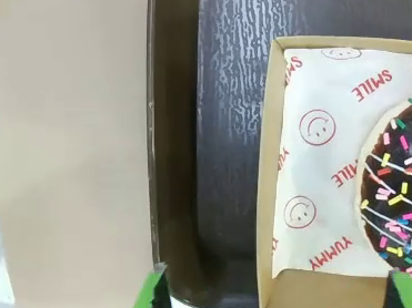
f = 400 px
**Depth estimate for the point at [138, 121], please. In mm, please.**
It's roughly 439 mm from the lens.

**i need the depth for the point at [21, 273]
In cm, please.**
Around 51.8 cm.

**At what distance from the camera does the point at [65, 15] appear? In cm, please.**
Maybe 42.7 cm.

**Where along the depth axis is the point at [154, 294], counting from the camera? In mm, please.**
Roughly 123 mm.

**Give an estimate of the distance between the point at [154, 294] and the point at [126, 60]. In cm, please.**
Around 34.3 cm.

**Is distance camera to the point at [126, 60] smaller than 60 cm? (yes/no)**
Yes

